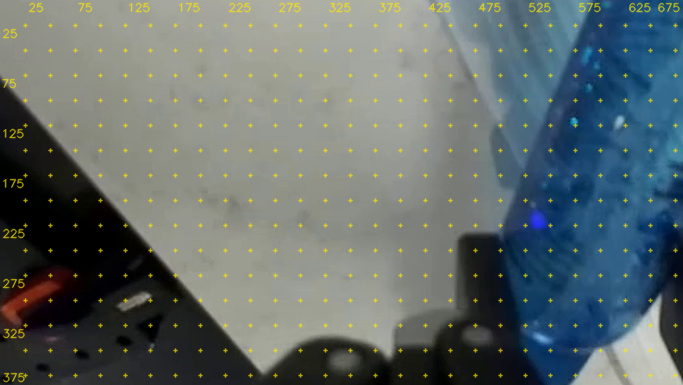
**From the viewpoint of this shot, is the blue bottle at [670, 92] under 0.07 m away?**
no

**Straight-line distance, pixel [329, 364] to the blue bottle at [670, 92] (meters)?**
0.061 m

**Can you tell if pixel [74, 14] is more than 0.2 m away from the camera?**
no

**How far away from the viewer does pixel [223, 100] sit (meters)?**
0.172 m

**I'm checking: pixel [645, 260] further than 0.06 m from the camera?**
yes

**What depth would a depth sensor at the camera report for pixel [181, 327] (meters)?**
0.395 m

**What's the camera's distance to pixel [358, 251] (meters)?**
0.198 m

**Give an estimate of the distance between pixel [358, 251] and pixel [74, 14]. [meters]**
0.075 m

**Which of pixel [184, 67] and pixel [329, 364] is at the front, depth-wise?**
pixel [329, 364]

